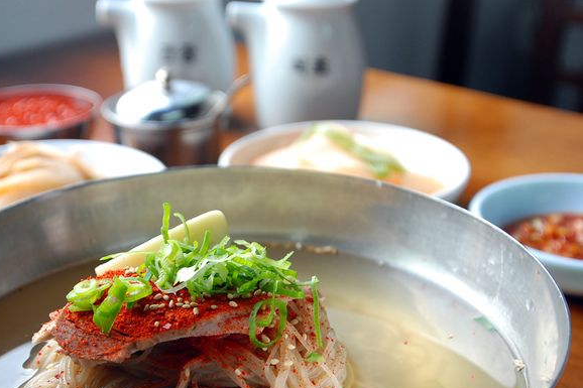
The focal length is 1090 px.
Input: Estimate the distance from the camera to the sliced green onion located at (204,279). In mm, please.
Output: That's 376mm.
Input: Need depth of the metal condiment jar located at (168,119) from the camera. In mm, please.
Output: Somewhere near 552mm.
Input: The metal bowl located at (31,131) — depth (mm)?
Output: It's 563mm away.
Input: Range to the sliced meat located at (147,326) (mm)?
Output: 365mm.
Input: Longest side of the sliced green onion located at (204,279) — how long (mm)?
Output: It's 83mm long.
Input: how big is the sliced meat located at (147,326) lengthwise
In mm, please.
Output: 79mm or so.
